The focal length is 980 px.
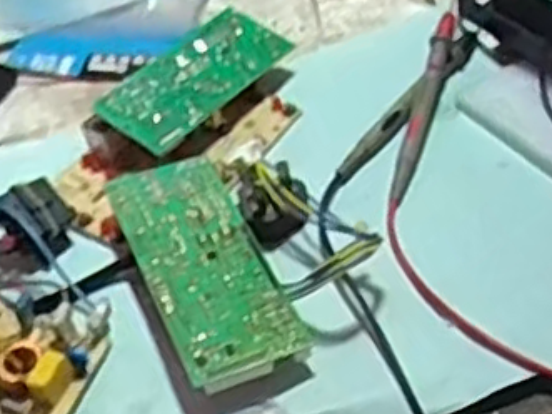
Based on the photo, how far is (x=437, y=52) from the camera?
53.2cm

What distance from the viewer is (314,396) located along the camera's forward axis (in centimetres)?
41.8

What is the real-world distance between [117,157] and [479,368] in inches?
9.05

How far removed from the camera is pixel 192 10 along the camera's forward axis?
2.000 feet

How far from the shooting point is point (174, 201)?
490 millimetres

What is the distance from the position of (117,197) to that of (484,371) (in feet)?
0.66

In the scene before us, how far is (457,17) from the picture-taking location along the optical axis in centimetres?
55.6

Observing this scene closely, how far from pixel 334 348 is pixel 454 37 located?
0.698 ft

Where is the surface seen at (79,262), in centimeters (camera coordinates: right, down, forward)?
(-9.8, 2.8, 50.3)

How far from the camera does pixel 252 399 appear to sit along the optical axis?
16.56 inches

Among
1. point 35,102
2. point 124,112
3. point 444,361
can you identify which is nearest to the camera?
point 444,361

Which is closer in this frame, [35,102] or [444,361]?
[444,361]

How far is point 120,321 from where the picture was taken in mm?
464

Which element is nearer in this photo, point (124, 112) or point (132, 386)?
point (132, 386)

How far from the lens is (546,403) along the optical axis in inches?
15.84

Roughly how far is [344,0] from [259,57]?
73 millimetres

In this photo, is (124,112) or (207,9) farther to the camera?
(207,9)

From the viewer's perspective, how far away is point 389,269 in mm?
458

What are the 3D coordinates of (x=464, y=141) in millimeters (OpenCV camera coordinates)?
(99, -35, 511)

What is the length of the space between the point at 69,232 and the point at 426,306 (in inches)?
7.41

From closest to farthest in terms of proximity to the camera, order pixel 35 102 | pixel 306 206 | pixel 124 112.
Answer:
pixel 306 206 < pixel 124 112 < pixel 35 102

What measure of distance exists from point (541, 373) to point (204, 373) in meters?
0.14

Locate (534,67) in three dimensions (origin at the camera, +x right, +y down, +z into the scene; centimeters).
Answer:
(13.9, -7.5, 52.0)
